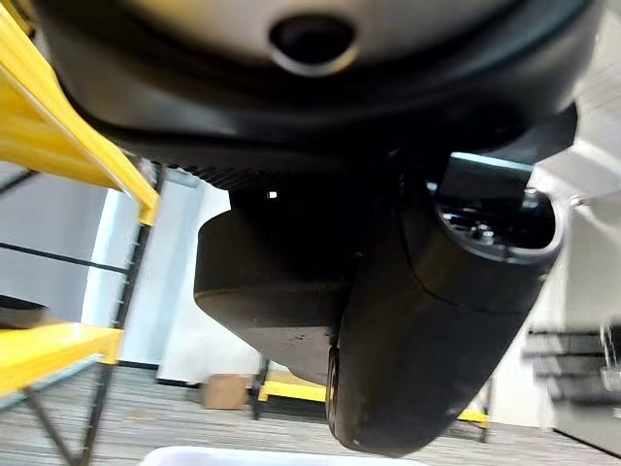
Prompt: Find the depth of pixel (395, 56).
Options: 4.8 cm | 10.6 cm
Response: 4.8 cm

Prompt: Find the depth of pixel (336, 346).
Options: 10.2 cm | 4.9 cm | 2.4 cm
Response: 10.2 cm

Prompt: Find the depth of pixel (519, 109).
Options: 14.1 cm | 5.2 cm | 3.2 cm | 8.6 cm
Response: 5.2 cm

Prompt: Find the depth of pixel (363, 356).
Options: 15.6 cm | 8.7 cm
Response: 8.7 cm

